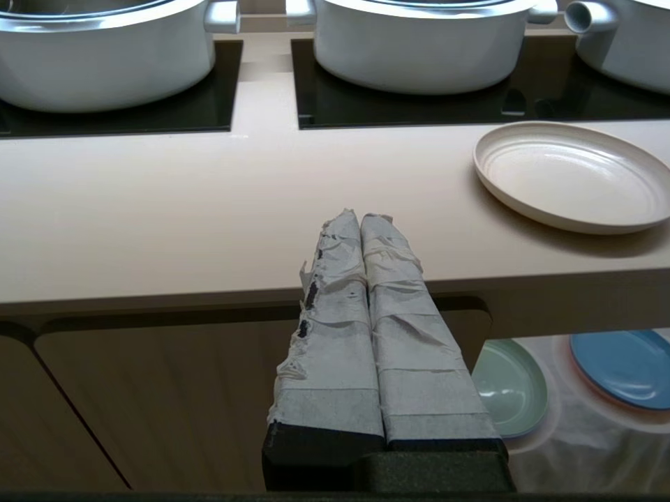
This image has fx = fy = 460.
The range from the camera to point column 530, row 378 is 0.784m.
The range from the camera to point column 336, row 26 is 0.631m.
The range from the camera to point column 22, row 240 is 0.404m.
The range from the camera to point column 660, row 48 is 0.637m.
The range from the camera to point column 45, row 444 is 0.486m.
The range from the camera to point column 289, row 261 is 0.389m.
